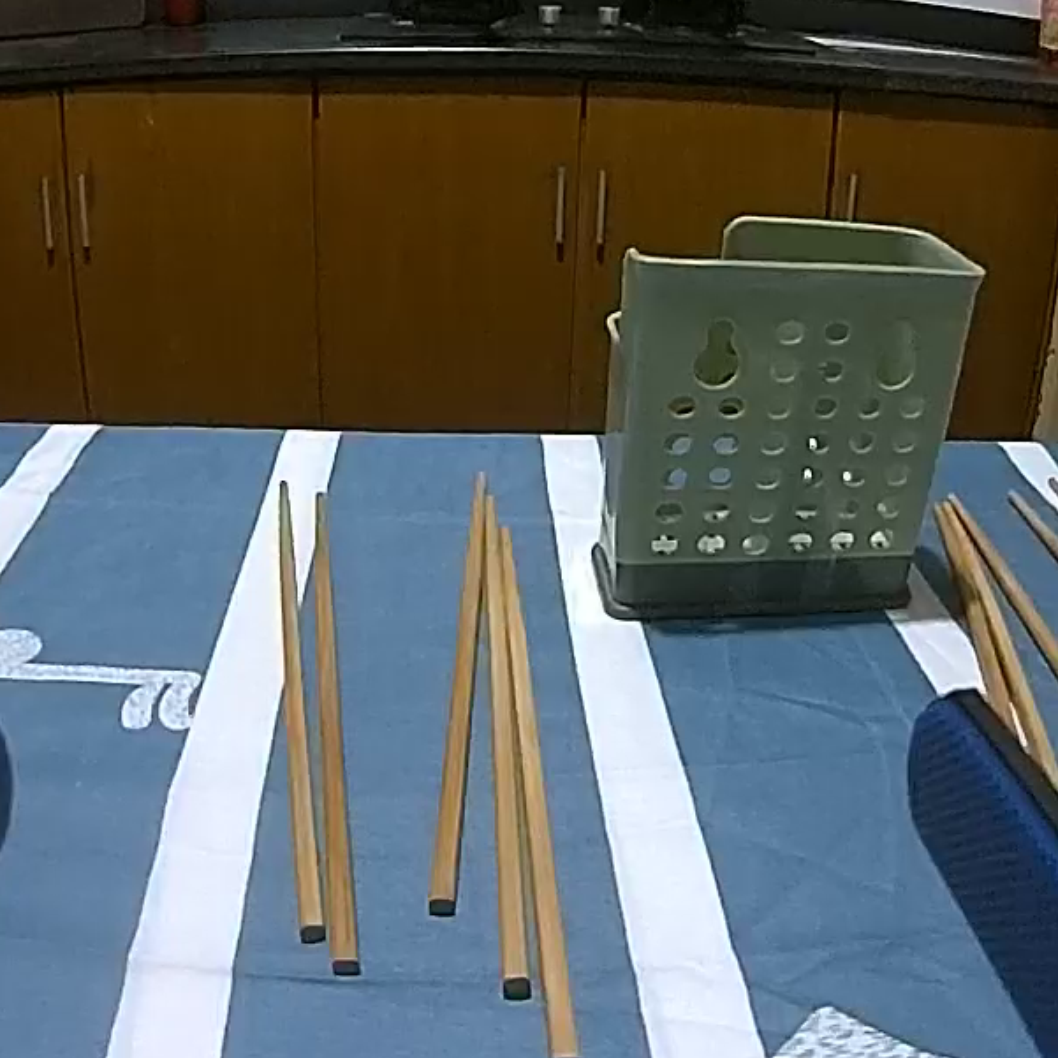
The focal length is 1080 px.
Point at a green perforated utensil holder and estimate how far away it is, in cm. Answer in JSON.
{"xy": [787, 377], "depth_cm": 37.2}
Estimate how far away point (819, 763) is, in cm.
32.6
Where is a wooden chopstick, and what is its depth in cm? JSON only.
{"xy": [298, 757], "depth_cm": 32.3}
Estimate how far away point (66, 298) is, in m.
1.576
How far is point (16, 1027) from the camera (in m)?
0.220
